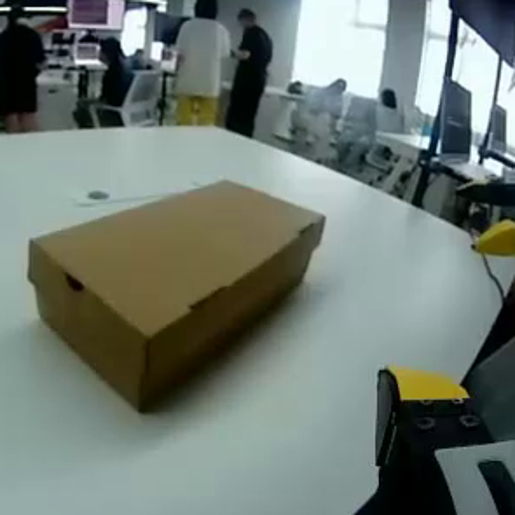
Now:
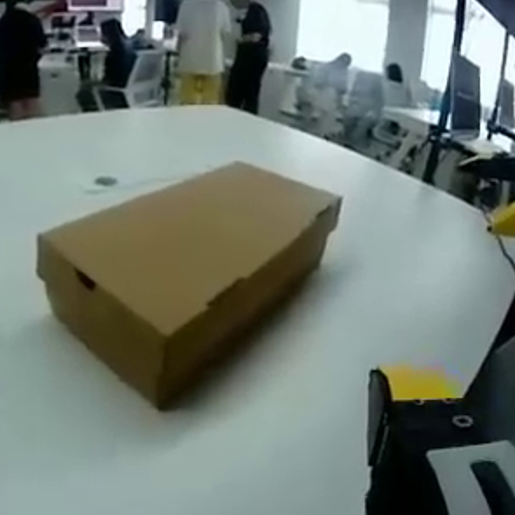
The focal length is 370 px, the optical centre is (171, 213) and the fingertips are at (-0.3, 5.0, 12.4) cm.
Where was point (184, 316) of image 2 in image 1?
[166, 319]
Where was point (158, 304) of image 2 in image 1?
[142, 306]
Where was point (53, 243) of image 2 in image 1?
[43, 248]
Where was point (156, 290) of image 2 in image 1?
[141, 294]
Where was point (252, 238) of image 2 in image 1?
[235, 250]
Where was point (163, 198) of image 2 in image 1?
[151, 210]
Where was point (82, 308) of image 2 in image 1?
[70, 311]
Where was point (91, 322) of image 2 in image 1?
[78, 325]
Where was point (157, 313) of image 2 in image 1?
[141, 315]
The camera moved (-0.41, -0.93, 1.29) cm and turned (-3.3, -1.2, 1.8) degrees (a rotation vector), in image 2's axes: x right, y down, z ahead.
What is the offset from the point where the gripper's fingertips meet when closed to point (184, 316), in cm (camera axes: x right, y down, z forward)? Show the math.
Match in image 1: (166, 319)
Lens distortion: small
Without the rotation = (166, 319) rotated by (3.3, 1.2, -1.8) degrees = (177, 296)
Disparity in y = 296 − 316 = -20 px
Pixels from centre = 296 − 213 = 83 px
Depth = (focal length × move down − pixels from centre × move ahead) / disparity = (370 × (-0.93) − 83 × 1.29) / (-20) = (-344.1 − 107.07) / (-20) = -451.17 / (-20) = 22.6 cm
Right of the camera ≈ 0.8 cm
Down from the camera ≈ 6.5 cm
Offset = (right, down, depth) − fingertips = (0.8, 6.5, 22.6) − (-0.3, 5.0, 12.4) = (1.1, 1.5, 10.2) cm
Would the fingertips close on that exact spot? no
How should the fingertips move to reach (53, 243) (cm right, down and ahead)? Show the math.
Match in image 1: (43, 248)
Lens distortion: small
Without the rotation = (43, 248) rotated by (3.3, 1.2, -1.8) degrees = (53, 230)
Disparity in y = 230 − 243 = -13 px
Pixels from centre = 230 − 213 = 17 px
Depth = (focal length × move down − pixels from centre × move ahead) / disparity = (370 × (-0.93) − 17 × 1.29) / (-13) = (-344.1 − 21.93) / (-13) = -366.03 / (-13) = 28.2 cm
Right of the camera ≈ -9.4 cm
Down from the camera ≈ 2.3 cm
Offset = (right, down, depth) − fingertips = (-9.4, 2.3, 28.2) − (-0.3, 5.0, 12.4) = (-9.1, -2.7, 15.8) cm
Would the fingertips close on that exact spot? no
